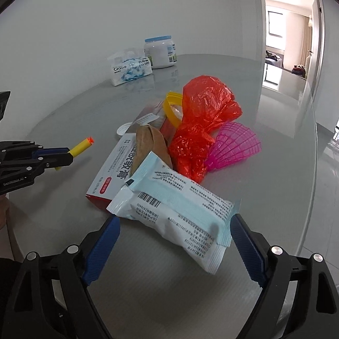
In camera coordinates, the white-and-blue packet near 174,206 has a depth of 0.13 m.
Of the spot at 53,190 and the spot at 215,84, the one sitting further away is the spot at 53,190.
In this image, the depth of the red plastic bag near 208,104 is roughly 0.18 m.
The z-distance from the camera to the spot at 281,177 is 0.18 m.
The z-distance from the camera to the spot at 56,192 is 0.21 m.
The camera is separated from the spot at 190,304 by 0.10 m.
